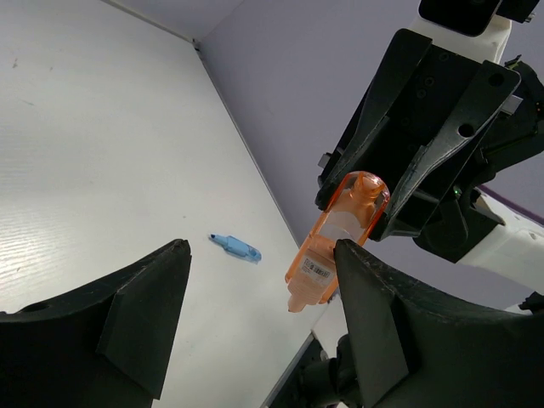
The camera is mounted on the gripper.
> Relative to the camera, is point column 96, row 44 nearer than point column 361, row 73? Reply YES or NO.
YES
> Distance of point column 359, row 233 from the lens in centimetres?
14.0cm
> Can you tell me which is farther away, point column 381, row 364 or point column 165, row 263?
point column 165, row 263
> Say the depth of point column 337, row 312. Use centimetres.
74.7cm
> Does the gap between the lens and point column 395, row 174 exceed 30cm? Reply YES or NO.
NO
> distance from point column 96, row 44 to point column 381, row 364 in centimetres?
59.9cm
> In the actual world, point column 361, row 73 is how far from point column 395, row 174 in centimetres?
58.8cm
